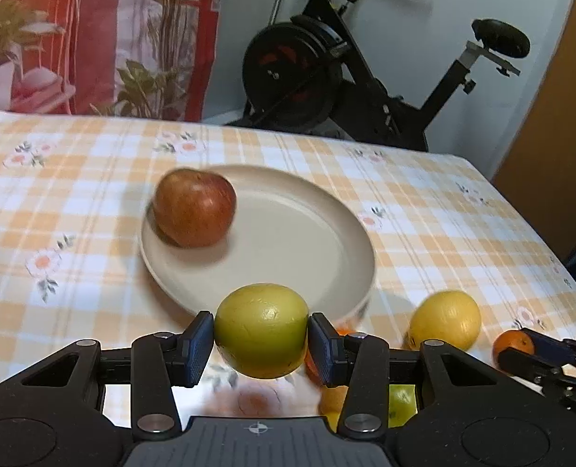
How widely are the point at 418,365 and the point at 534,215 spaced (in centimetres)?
92.1

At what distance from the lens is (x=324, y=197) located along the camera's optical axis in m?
0.352

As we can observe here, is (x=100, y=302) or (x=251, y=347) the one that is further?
(x=100, y=302)

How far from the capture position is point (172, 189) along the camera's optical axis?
0.249 meters

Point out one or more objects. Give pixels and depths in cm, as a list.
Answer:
- plate (313, 248): 32.0 cm
- tablecloth (8, 248): 22.9 cm
- yellow-green apple (262, 330): 13.7 cm
- red apple (194, 226): 25.3 cm

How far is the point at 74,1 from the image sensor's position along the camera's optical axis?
456 mm

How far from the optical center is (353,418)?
6.3 centimetres

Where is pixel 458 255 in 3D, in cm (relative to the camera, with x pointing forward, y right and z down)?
(37.9, 20.0, 2.5)

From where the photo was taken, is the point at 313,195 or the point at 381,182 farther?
the point at 381,182

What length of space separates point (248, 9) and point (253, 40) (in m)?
0.178

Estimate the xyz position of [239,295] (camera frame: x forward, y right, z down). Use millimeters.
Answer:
(148, -20, 26)

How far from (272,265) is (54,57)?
588 mm

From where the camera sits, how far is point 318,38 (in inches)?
46.83

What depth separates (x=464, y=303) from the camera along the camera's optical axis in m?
0.240

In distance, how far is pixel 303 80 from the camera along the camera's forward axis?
1301 millimetres

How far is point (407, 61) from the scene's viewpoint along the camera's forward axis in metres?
1.299

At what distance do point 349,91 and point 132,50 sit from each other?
0.843 m

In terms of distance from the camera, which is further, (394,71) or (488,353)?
(394,71)
